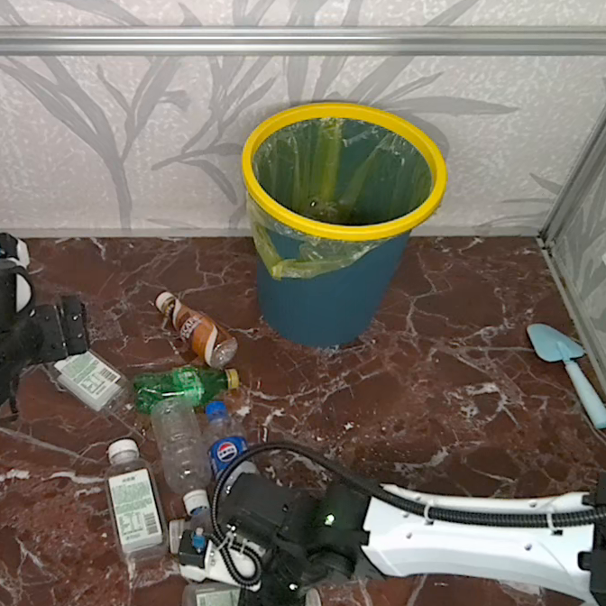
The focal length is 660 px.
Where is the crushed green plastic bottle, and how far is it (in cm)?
(179, 381), 99.6 cm
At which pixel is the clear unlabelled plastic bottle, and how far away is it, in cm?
(179, 425), 92.8 cm
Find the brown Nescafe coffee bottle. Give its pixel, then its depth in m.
(198, 339), 1.028 m
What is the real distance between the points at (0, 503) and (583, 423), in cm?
85.6
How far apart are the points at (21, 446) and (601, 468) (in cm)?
83.4
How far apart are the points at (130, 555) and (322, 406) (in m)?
0.358
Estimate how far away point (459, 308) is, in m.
1.137
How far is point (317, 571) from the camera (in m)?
0.601
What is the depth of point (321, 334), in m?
1.099
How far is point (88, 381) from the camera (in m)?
0.992
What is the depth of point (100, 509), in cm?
90.2
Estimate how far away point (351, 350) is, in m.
1.081
